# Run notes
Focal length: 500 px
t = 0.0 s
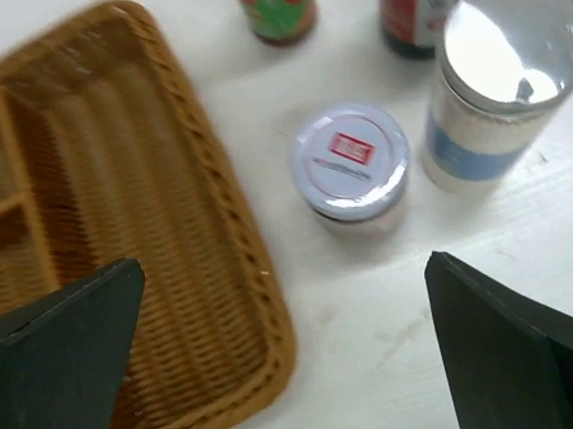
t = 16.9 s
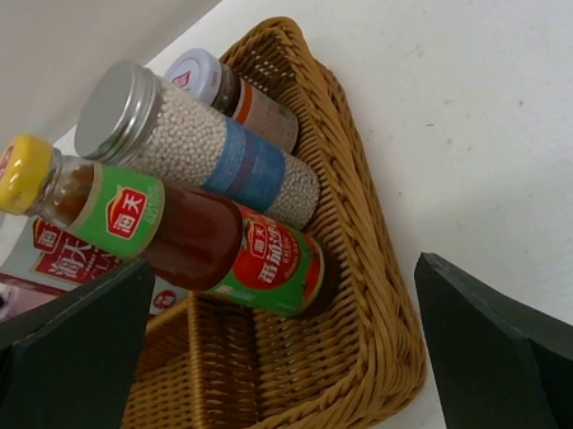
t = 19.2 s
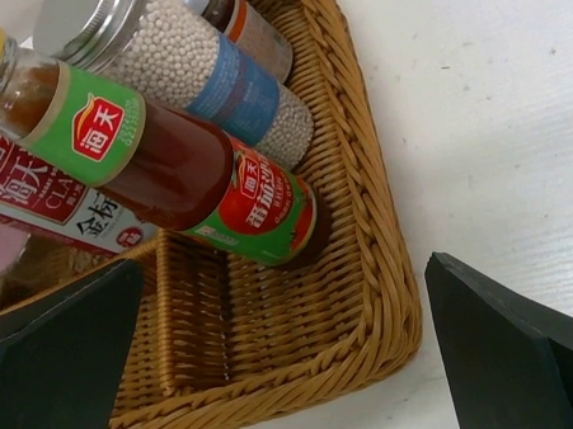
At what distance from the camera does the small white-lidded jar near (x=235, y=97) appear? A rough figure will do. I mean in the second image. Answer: 34 cm
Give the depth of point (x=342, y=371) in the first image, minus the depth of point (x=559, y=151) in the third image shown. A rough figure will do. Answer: 9 cm
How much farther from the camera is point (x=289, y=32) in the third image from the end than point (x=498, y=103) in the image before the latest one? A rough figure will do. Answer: 7 cm
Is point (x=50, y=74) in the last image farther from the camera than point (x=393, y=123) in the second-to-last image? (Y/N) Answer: N
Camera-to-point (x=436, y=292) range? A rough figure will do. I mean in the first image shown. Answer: 14 cm
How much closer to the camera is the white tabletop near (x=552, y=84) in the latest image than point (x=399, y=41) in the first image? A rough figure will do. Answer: 9 cm
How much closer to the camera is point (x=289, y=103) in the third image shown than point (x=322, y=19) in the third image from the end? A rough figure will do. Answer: 9 cm
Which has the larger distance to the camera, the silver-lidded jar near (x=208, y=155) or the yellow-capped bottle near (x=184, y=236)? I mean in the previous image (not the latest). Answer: the silver-lidded jar
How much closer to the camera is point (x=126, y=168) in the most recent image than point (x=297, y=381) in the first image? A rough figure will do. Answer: 14 cm
